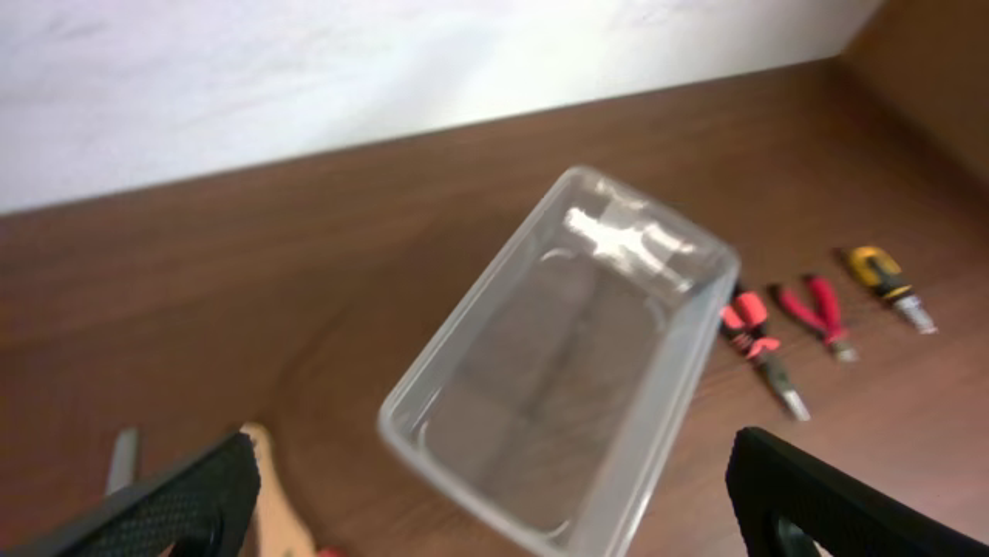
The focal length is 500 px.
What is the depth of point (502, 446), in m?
0.44
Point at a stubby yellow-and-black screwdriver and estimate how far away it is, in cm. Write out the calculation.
Location: (876, 271)
Endpoints: (856, 250), (936, 329)
Size in the image = sqrt((936 - 856)^2 + (329 - 250)^2) = 112 px
Physical size: about 13.0 cm
Depth = focal length * physical size / size in the image = 500 * 13.0 / 112 = 58.0 cm
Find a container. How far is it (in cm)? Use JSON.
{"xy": [533, 409], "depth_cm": 46.2}
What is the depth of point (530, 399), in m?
0.47
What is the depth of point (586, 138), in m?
0.68
